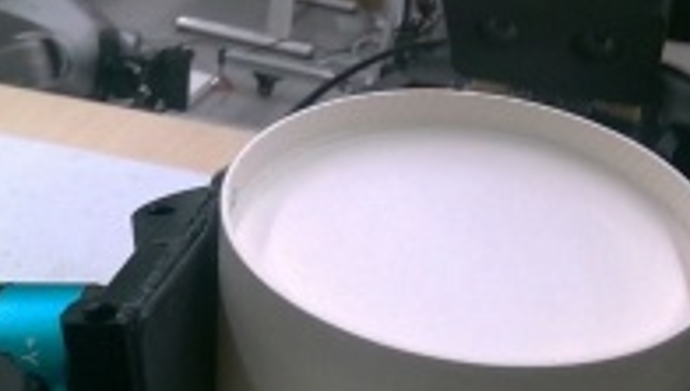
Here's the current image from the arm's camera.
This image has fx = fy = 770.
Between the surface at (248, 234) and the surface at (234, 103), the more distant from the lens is the surface at (234, 103).
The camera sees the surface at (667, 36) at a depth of 5 inches.
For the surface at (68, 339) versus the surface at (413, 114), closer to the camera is the surface at (68, 339).
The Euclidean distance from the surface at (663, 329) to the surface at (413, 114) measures 2 inches.
